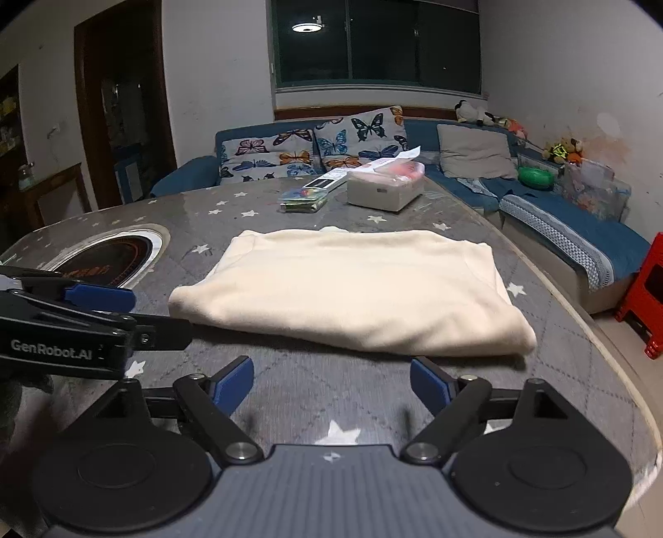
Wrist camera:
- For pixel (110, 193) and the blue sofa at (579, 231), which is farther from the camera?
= pixel (110, 193)
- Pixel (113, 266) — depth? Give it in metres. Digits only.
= 0.36
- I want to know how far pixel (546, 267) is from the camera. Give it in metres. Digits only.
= 1.20
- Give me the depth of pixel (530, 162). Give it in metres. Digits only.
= 1.78
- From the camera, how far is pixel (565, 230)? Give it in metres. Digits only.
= 1.09
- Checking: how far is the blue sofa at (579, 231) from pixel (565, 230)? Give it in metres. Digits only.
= 0.10
